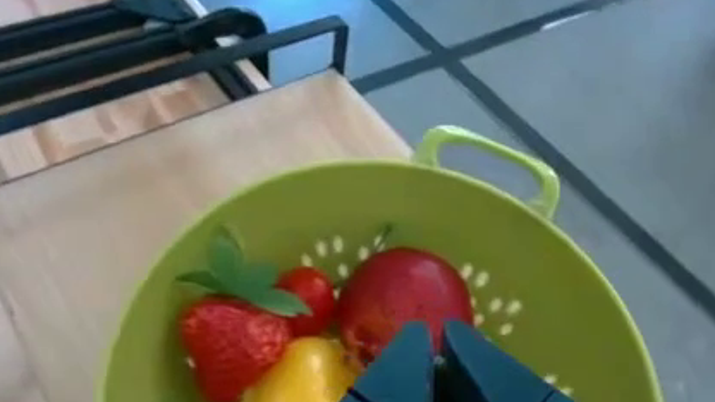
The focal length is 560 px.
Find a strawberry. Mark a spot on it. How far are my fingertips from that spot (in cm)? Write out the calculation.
Where the fingertips would meet: at (447, 354), depth ~ 10.9 cm
Strawberry: at (236, 337), depth ~ 16.0 cm
Ahead = object depth - fingertip depth = 16.0 - 10.9 = 5.1 cm
Right of the fingertips ~ -5.5 cm
Down from the fingertips ~ 0.4 cm
Distance = sqrt(ahead**2 + right**2 + down**2) = sqrt(5.1**2 + (-5.5)**2 + 0.4**2) = 7.5 cm
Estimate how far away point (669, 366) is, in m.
1.41
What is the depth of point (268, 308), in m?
0.17
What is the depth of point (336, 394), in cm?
17.0
